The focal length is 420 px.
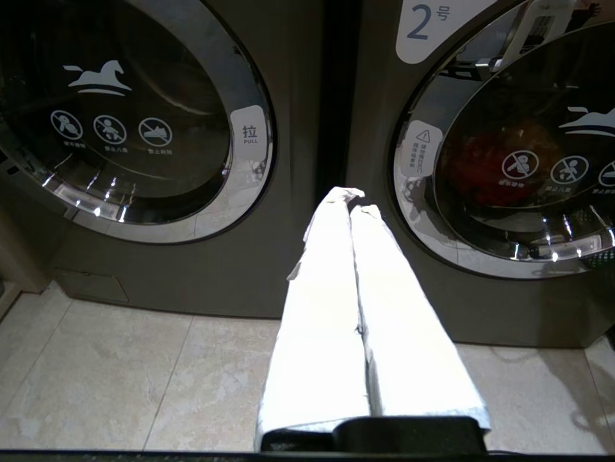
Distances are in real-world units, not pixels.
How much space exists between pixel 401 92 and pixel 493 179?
22.8 cm

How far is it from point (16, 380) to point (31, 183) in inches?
20.91

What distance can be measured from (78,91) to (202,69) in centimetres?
21.3

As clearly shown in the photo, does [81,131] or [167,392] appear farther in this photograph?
[167,392]

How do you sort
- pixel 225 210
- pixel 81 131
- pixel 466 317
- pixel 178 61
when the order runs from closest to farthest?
pixel 178 61
pixel 81 131
pixel 225 210
pixel 466 317

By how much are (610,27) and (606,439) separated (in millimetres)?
870

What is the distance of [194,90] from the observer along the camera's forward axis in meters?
0.646

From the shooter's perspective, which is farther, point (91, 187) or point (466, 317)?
point (466, 317)

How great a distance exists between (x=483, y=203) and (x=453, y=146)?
0.470 feet

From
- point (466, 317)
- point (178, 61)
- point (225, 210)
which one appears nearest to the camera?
point (178, 61)

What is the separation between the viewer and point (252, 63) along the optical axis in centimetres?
59.8

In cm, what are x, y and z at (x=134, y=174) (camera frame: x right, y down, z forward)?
(-32.5, -10.5, 78.8)

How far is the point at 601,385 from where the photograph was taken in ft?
3.277

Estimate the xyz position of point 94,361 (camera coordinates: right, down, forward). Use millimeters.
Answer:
(-534, 326, 1047)

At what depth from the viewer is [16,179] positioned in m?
0.798

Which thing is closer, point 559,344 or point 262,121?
point 262,121

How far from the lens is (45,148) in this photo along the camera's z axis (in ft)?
2.470

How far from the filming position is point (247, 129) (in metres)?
0.680

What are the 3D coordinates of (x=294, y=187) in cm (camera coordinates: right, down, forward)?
(-2.5, -8.1, 77.5)

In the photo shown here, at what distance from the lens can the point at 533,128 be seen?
61.9 centimetres

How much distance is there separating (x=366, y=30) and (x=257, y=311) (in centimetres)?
73.7

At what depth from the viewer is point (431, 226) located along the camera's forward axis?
0.769 m

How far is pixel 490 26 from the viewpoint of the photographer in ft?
1.700
